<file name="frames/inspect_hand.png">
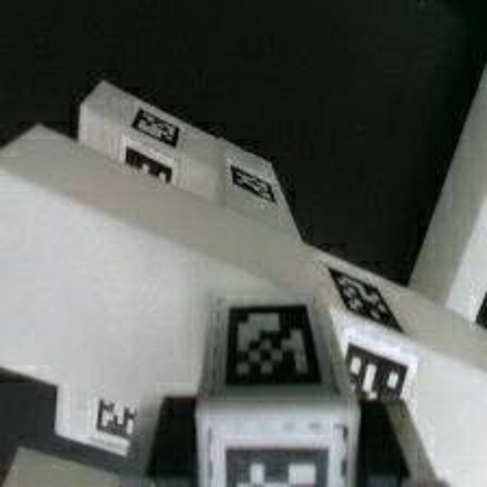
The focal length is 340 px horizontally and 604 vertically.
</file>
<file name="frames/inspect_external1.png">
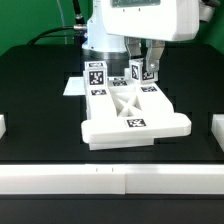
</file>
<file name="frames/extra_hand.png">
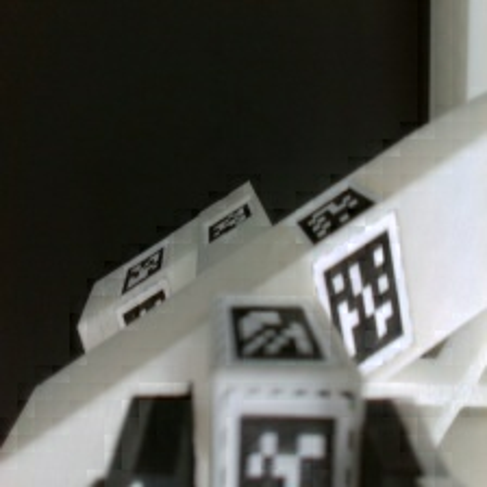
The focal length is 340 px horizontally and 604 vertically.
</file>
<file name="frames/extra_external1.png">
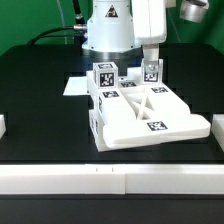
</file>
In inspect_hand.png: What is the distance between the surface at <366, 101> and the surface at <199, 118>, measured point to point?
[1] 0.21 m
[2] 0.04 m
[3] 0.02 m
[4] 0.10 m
[4] 0.10 m
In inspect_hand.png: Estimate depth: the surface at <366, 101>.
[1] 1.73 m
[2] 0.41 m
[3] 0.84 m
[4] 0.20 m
[4] 0.20 m
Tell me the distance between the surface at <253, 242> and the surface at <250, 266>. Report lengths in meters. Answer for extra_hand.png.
0.01 m.
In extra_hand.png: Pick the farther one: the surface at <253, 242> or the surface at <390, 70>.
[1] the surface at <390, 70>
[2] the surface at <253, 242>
[1] the surface at <390, 70>
